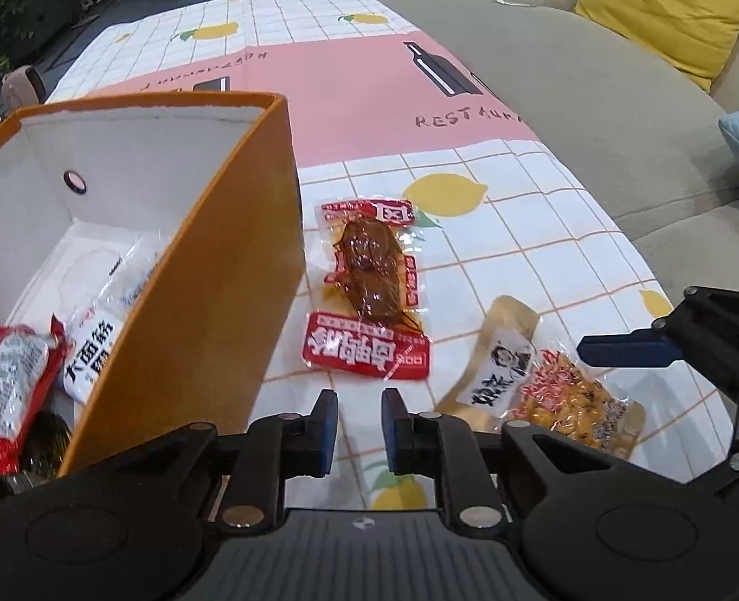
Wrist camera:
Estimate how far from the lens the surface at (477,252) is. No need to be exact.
26 cm
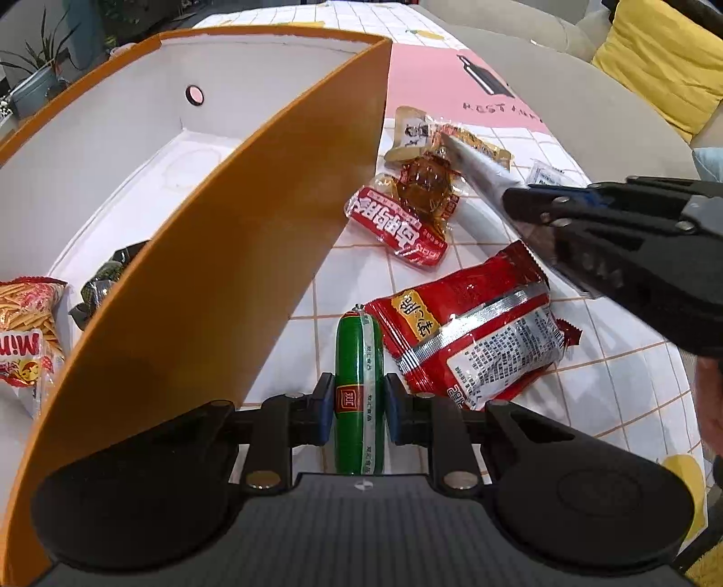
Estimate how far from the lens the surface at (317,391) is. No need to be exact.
13 cm
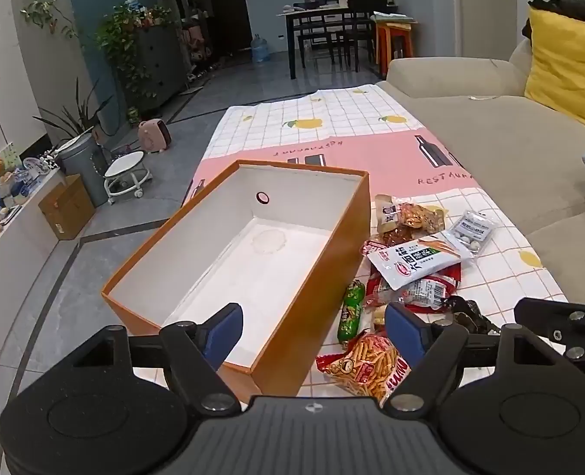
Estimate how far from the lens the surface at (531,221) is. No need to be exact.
46 cm
